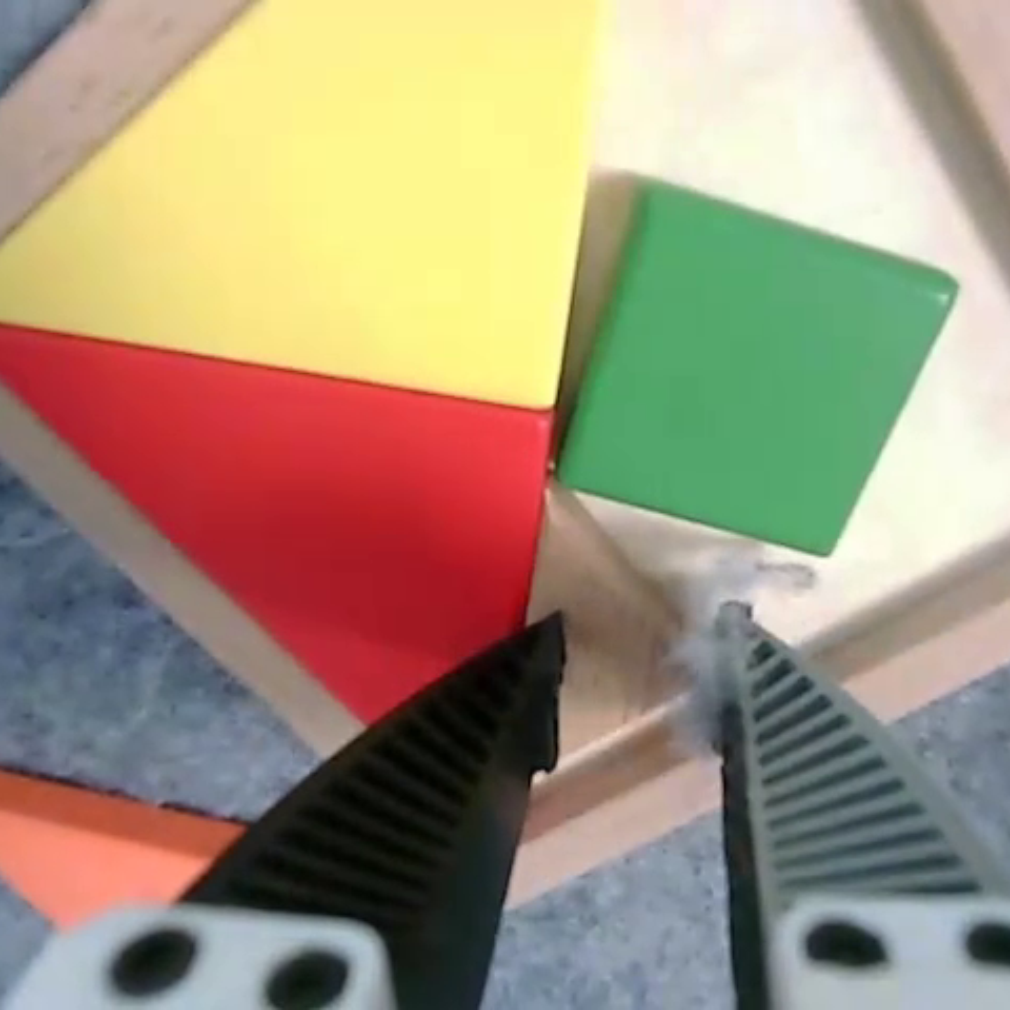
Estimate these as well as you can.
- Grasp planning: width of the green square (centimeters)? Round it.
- roughly 3 centimeters
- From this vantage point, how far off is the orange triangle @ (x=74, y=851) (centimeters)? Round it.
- roughly 14 centimeters
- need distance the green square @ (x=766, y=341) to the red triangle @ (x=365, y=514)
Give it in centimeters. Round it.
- roughly 5 centimeters
